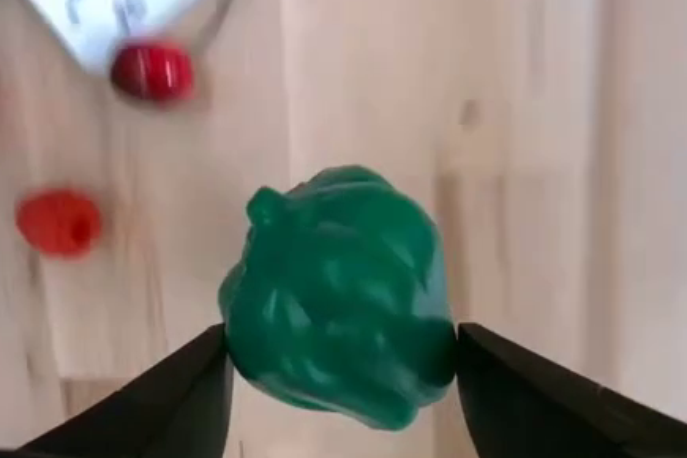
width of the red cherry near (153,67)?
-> 1.6 cm
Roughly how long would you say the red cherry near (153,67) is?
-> 2.3 cm
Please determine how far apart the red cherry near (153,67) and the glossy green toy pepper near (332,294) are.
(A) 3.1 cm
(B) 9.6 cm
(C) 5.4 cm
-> (B)
